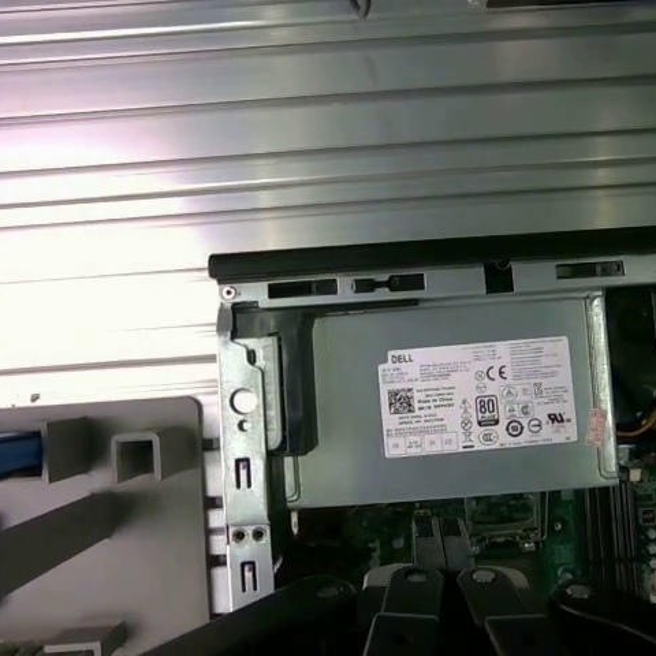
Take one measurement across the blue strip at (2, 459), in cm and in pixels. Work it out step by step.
Actual span ≈ 2.5 cm
Opposite edges: (1, 433), (4, 478)
Span in pixels = √((4 − 1)² + (478 − 433)²) = 45 px
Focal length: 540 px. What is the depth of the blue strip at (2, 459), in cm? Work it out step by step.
Distance from the camera = focal length × actual span ÷ span in pixels = 540 × 2.5 ÷ 45 = 30.0 cm
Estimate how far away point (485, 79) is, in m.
0.387
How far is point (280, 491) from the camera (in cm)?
21.1
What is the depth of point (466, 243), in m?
0.210
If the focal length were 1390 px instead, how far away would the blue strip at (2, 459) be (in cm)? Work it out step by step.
Distance from the camera = focal length × actual span ÷ span in pixels = 1390 × 2.5 ÷ 45 = 77.2 cm
